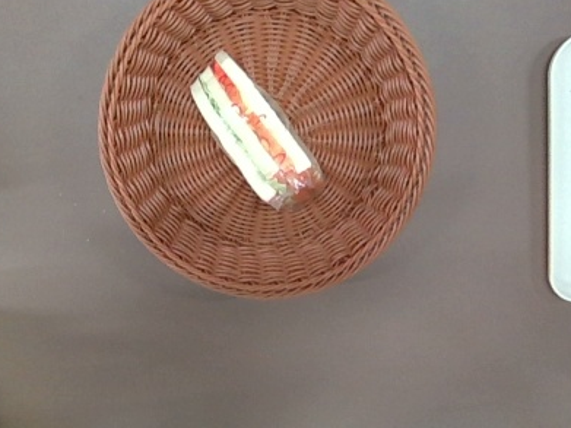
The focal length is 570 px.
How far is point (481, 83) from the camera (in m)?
0.53
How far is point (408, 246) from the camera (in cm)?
58.1
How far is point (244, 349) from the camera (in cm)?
62.1
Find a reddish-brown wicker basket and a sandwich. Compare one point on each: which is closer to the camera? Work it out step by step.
Reddish-brown wicker basket: pixel (158, 206), depth ≈ 53.9 cm
Sandwich: pixel (254, 129), depth ≈ 44.7 cm
Compare the depths: 44.7 < 53.9
Answer: sandwich
